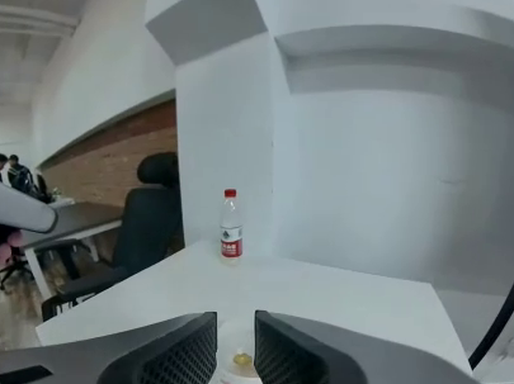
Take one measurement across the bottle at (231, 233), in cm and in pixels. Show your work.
Real size ≈ 20.9 cm
Endpoints: (231, 189), (231, 264)
Size in the image = 264 - 189 = 75 px
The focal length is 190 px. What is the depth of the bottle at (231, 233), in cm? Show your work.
Depth = focal length × real size / size in the image = 190 × 20.9 / 75 = 52.9 cm
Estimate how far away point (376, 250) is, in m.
0.579
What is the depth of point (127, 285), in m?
0.453
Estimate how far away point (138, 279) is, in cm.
48.5
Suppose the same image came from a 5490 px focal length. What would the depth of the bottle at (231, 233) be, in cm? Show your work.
Depth = focal length × real size / size in the image = 5490 × 20.9 / 75 = 1529.9 cm
